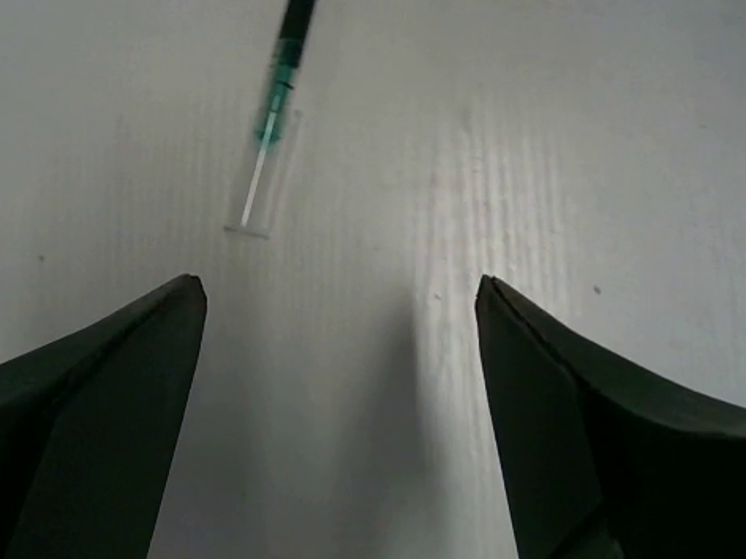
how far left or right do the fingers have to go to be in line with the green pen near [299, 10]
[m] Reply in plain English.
I'd say 0.017 metres left.
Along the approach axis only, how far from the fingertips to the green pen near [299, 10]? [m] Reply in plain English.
Approx. 0.106 metres.
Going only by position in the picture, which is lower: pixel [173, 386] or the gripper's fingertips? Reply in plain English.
Pixel [173, 386] is lower in the picture.
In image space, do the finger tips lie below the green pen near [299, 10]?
Yes.
